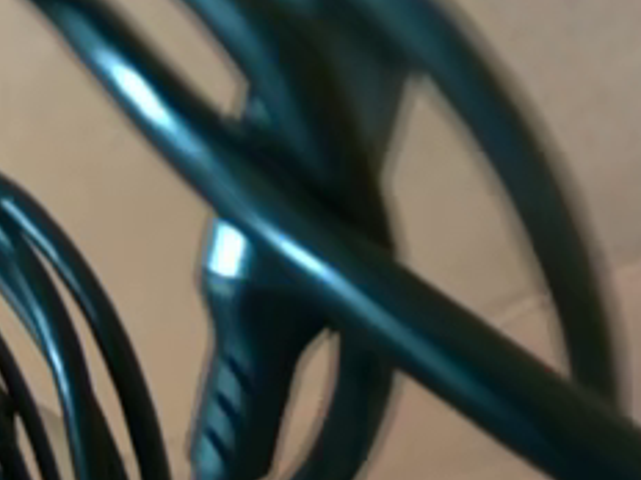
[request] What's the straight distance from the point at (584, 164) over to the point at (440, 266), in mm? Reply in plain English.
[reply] Measured point to point, the point at (584, 164) and the point at (440, 266) are 136 millimeters apart.
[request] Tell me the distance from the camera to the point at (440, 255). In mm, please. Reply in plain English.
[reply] From the viewpoint of this photo, the point at (440, 255) is 661 millimeters away.
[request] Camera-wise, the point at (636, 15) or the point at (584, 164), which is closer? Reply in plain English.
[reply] For the point at (636, 15) versus the point at (584, 164), closer to the camera is the point at (636, 15).
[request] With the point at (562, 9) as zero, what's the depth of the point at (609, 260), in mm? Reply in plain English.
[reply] The point at (609, 260) is farther from the camera than the point at (562, 9) by 114 millimeters.
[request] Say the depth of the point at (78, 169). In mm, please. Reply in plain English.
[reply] The z-distance from the camera to the point at (78, 169) is 693 millimeters.
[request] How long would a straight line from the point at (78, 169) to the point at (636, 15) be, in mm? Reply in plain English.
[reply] The straight-line distance between the point at (78, 169) and the point at (636, 15) is 406 millimeters.
